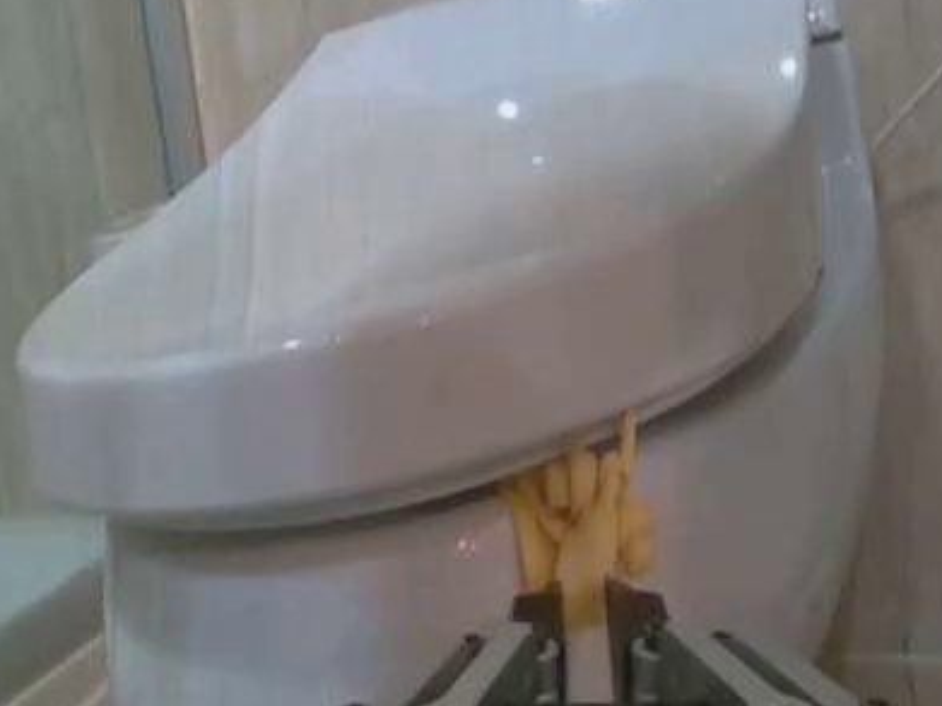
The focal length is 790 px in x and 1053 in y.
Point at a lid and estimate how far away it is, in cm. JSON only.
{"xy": [328, 355], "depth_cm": 21.2}
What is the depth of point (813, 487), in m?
0.346
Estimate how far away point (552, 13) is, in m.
0.521
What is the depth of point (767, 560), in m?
0.311
